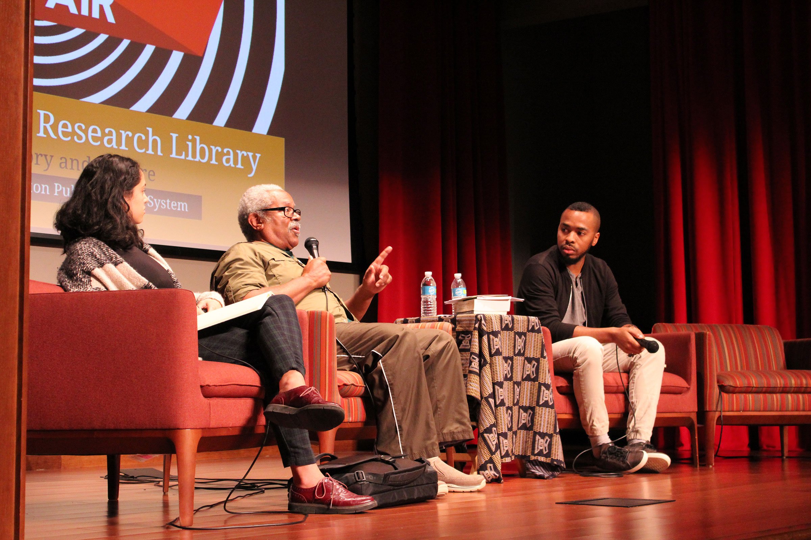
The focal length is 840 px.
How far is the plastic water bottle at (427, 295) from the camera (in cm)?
379.3
